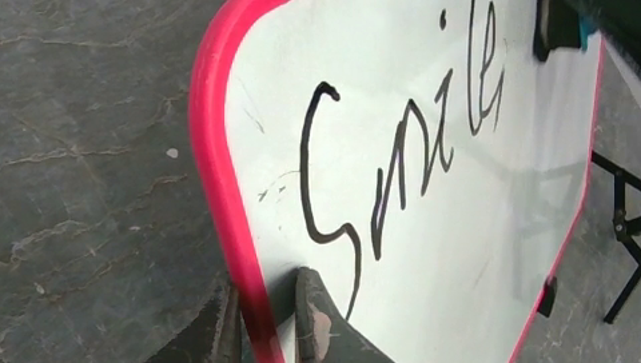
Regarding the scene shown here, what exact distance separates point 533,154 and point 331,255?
0.682ft

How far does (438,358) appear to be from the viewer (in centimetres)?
25.7

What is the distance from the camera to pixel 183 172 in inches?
13.38

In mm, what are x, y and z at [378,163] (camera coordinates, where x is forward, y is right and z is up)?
(175, 17, 5)

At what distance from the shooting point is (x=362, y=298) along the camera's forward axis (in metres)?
0.182

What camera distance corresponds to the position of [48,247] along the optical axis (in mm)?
278

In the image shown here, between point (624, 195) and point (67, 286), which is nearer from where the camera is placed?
point (67, 286)

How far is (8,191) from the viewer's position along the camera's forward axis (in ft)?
0.910

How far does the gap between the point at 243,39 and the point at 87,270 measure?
0.690 ft

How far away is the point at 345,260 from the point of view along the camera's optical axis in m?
0.168

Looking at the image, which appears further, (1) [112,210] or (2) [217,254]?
(2) [217,254]

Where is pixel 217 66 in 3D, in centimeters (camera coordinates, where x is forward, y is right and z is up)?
(11.2, -2.0, 2.2)

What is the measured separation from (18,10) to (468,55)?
25.3 cm

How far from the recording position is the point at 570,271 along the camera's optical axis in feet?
1.728

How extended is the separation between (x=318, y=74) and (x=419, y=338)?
134 mm

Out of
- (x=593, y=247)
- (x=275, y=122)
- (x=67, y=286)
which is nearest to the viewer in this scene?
(x=275, y=122)

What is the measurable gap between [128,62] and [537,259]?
0.956ft

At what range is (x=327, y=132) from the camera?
14.8 centimetres

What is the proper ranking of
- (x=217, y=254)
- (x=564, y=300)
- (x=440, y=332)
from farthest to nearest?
(x=564, y=300) → (x=217, y=254) → (x=440, y=332)

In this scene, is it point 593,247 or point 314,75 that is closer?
point 314,75

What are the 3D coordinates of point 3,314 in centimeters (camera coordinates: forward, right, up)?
(25.4, -14.8, -6.2)

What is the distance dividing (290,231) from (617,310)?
478mm

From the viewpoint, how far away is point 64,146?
0.997ft
